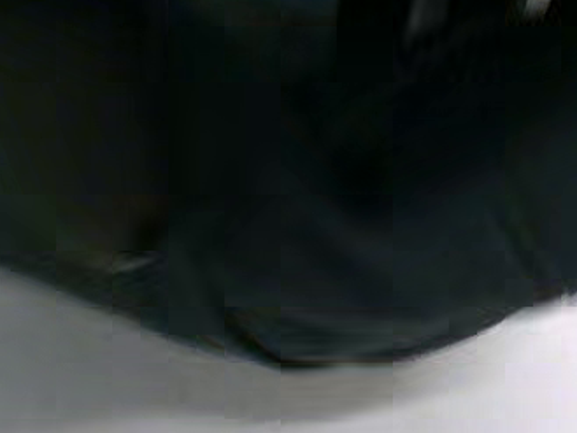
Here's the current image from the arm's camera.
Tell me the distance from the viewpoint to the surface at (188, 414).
19.0 centimeters
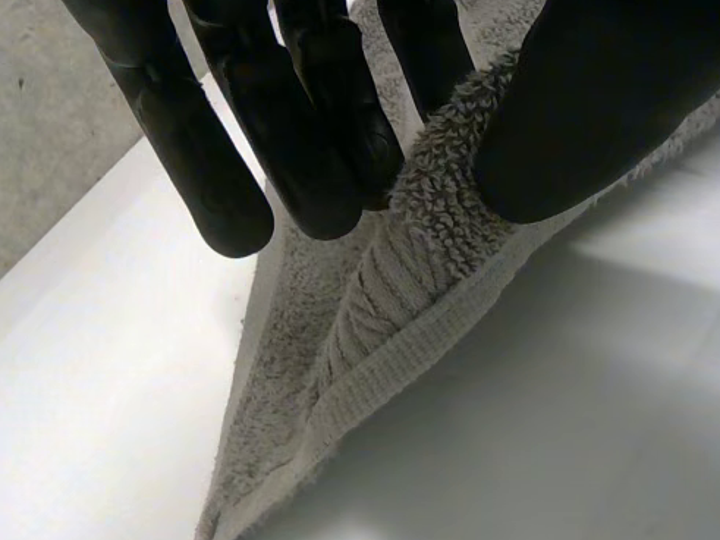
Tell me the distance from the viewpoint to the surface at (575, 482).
21.2 centimeters
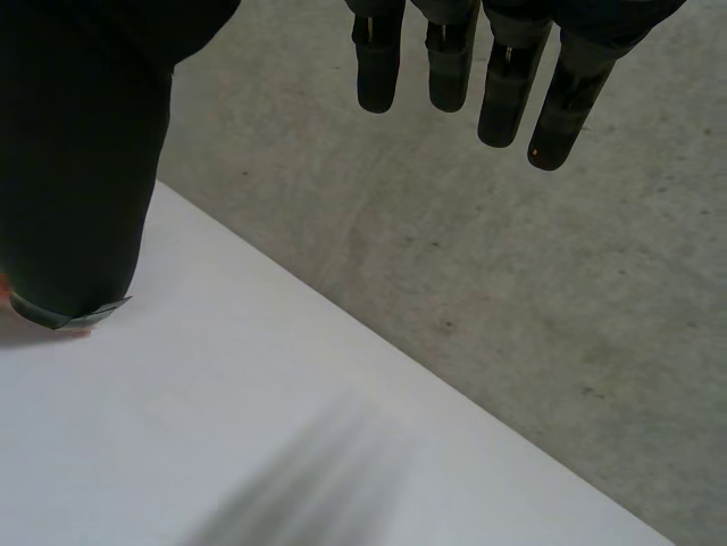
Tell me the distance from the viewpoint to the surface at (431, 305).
66.4 centimeters
